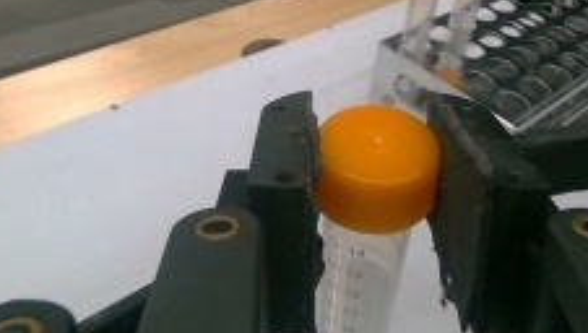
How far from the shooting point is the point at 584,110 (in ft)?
1.187

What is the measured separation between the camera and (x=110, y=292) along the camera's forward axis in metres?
0.292

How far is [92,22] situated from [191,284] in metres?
1.833

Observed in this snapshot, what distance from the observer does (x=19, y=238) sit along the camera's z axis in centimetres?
31.2

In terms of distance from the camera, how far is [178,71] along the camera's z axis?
466mm

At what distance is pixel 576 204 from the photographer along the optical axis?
0.357 m

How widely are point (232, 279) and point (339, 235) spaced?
0.044 meters

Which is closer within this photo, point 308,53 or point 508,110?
point 508,110

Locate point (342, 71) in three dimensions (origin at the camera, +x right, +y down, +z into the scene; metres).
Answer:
(0.038, -0.076, 0.443)

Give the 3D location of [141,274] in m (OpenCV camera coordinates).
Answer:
(-0.079, 0.056, 0.300)

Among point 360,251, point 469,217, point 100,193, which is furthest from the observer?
point 100,193

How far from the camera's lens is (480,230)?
8.0 cm

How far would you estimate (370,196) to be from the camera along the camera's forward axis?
0.315 ft

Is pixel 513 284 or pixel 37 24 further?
pixel 37 24

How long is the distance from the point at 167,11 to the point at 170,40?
4.589 feet

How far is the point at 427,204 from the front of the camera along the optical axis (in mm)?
100

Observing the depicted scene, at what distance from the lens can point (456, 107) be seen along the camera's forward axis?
10.4 centimetres

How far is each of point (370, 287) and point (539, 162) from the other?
10.2cm

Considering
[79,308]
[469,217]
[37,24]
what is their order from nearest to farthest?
[469,217] < [79,308] < [37,24]

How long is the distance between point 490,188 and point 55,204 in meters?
0.302

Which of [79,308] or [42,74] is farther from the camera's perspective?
[42,74]

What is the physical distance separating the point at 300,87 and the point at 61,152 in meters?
0.174

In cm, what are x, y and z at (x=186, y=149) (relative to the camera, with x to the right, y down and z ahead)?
(-7.0, -1.1, 36.9)
